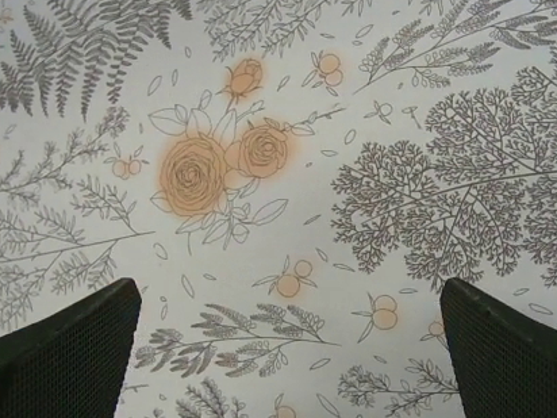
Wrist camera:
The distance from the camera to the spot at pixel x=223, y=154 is 10.7 in.
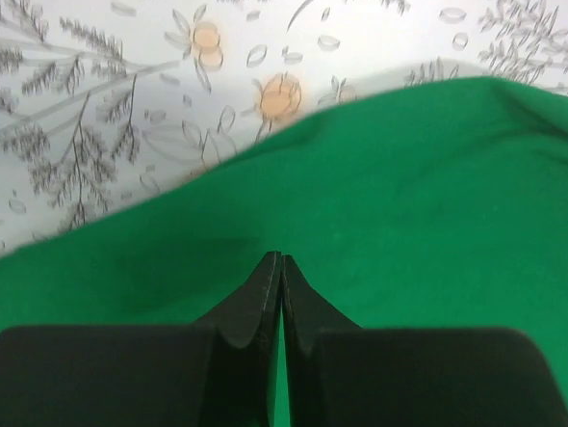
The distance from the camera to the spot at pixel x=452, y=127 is 6.6 in.
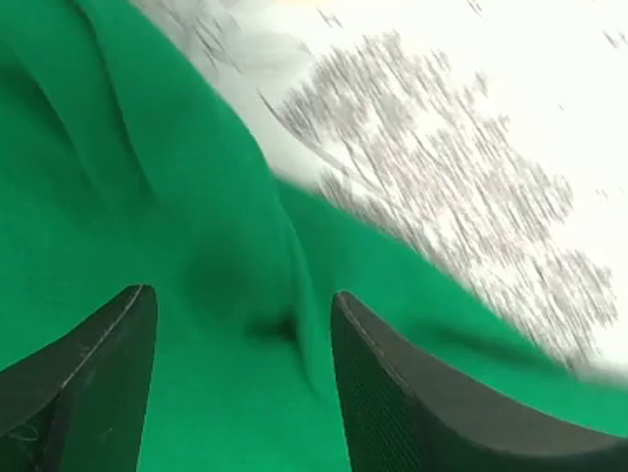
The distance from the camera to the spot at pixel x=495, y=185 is 7.6 in.
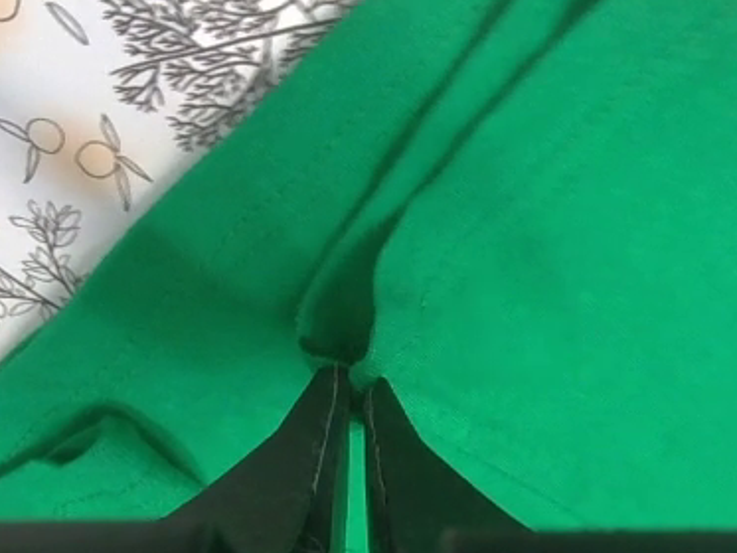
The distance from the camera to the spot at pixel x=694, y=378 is 6.9 in.
